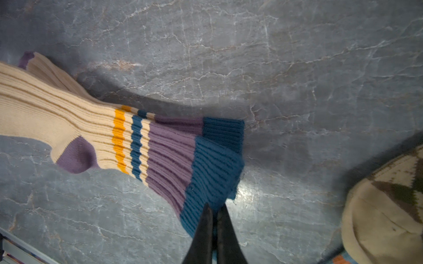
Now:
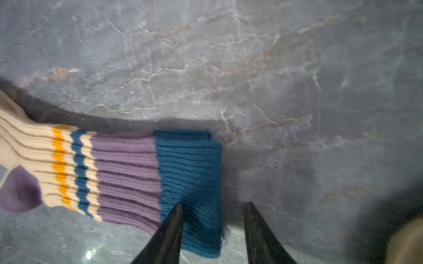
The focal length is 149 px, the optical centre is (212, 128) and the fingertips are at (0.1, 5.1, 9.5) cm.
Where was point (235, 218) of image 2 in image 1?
[252, 181]
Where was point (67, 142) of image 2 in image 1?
[128, 122]
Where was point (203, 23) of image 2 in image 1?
[245, 47]
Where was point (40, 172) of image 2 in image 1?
[99, 142]
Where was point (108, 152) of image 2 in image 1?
[161, 137]
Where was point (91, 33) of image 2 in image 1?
[157, 40]
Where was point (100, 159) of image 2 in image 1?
[153, 141]
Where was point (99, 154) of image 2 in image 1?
[154, 136]
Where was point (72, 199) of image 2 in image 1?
[127, 165]
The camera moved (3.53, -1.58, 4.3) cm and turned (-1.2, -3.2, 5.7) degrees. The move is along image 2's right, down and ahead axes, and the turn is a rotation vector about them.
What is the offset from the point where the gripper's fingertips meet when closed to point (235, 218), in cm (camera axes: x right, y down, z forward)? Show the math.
In image 1: (252, 181)
Lens distortion: small
With the camera's turn undone = (252, 181) rotated by (1.2, 3.2, -5.7) degrees = (266, 174)
Shift in y = 174 - 218 = -44 px
Pixels from centre = 174 - 128 = 46 px
Depth = (focal length * move down - pixels from centre * move ahead) / shift = (149 * (-1.58) - 46 * 4.3) / (-44) = (-235.42 - 197.8) / (-44) = -433.22 / (-44) = 9.8 cm
Right of the camera ~ 1.5 cm
Down from the camera ~ 5.6 cm
Offset = (right, down, depth) - fingertips = (1.5, 5.6, 9.8) - (0.1, 5.1, 9.5) = (1.4, 0.5, 0.3) cm
Between the fingers? yes
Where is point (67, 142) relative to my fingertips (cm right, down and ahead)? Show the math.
In image 1: (128, 122)
Lens distortion: small
With the camera's turn undone = (128, 122) rotated by (1.2, 3.2, -5.7) degrees = (138, 127)
Shift in x = 138 - 67 = 71 px
Pixels from centre = 138 - 212 = -74 px
Depth = (focal length * move right - pixels from centre * move ahead) / shift = (149 * 3.53 - (-74) * 4.3) / 71 = (525.97 - (-318.2)) / 71 = 844.17 / 71 = 11.9 cm
Right of the camera = (x - centre x) * depth / focal length = (67 - 212) * 11.9 / 149 = -11.6 cm
Down from the camera = (y - centre y) * depth / focal length = (142 - 128) * 11.9 / 149 = 1.1 cm
Offset = (right, down, depth) - fingertips = (-11.6, 1.1, 11.9) - (0.1, 5.1, 9.5) = (-11.7, -4.0, 2.4) cm
Between the fingers? no
